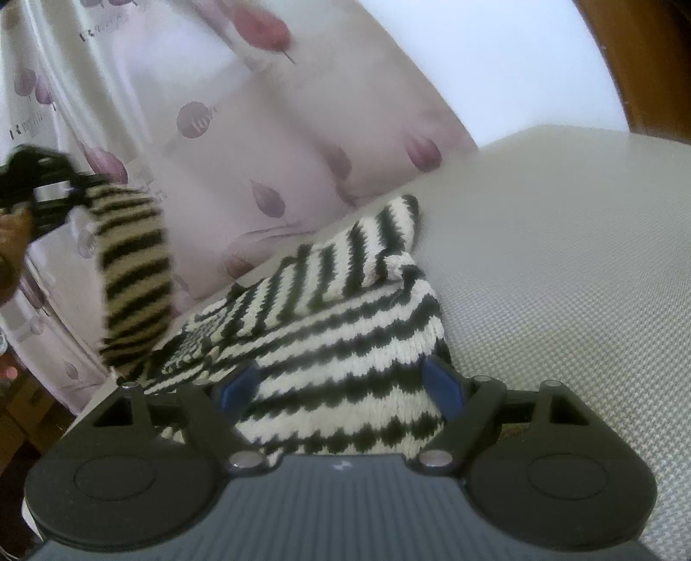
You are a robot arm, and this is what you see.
How far back from the lens is the point at (403, 150) in centimeters?
Answer:
Around 51.6 centimeters.
How far back from the lens is the point at (350, 267) in centimeters?
Answer:
Around 30.6 centimeters.
How far back from the lens is the point at (267, 195) in centimeters?
Answer:
Around 58.3 centimeters.
How far back from the lens is the point at (382, 193) in centimeters?
Answer:
Around 55.1 centimeters.
